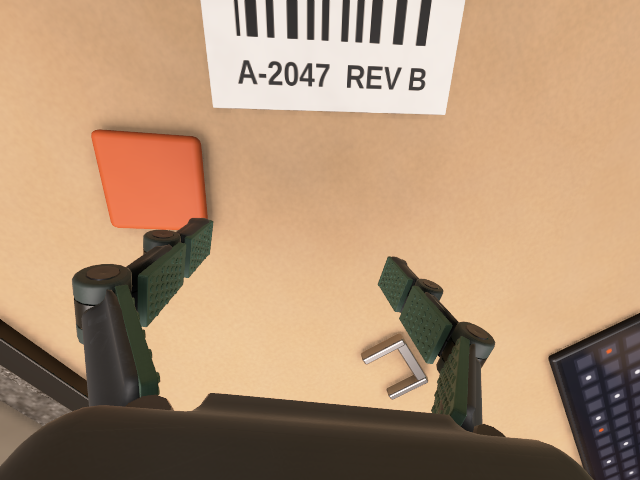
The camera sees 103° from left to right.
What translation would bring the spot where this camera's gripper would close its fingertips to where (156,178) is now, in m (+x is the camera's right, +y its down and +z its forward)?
(-0.125, -0.065, 0.043)

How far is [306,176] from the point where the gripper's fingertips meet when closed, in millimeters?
98

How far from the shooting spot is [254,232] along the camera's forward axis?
251mm

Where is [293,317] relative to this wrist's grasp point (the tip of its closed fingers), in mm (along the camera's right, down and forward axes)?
(-18, 75, 122)

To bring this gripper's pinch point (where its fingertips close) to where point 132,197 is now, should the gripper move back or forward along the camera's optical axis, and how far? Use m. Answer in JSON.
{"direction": "forward", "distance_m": 0.047}

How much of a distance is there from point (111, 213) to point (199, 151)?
0.311 feet

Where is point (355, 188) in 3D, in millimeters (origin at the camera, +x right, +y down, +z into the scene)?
(34, -49, 244)

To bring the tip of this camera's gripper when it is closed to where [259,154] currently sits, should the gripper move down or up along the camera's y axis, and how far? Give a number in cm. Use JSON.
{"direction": "up", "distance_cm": 8.9}

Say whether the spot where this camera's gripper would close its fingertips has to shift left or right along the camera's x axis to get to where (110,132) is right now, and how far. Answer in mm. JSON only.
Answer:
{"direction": "left", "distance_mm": 152}

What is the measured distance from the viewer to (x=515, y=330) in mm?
328

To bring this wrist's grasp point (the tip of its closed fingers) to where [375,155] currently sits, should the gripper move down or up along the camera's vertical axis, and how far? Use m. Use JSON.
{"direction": "up", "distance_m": 0.091}

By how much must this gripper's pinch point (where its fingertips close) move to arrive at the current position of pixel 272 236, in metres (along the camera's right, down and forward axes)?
(-0.036, -0.017, 0.085)

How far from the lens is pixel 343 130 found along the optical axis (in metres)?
0.225

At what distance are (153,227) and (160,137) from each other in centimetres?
7.8

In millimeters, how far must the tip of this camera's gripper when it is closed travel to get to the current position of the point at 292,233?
89

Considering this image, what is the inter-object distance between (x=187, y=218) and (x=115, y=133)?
82mm

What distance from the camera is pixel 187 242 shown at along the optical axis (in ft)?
0.433

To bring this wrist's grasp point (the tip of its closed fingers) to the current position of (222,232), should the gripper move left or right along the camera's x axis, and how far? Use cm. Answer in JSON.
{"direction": "left", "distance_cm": 8.3}

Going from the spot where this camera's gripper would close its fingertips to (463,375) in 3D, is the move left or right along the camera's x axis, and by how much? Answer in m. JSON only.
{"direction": "right", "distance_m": 0.061}

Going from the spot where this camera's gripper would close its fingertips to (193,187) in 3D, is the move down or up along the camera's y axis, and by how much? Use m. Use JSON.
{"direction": "up", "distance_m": 0.058}
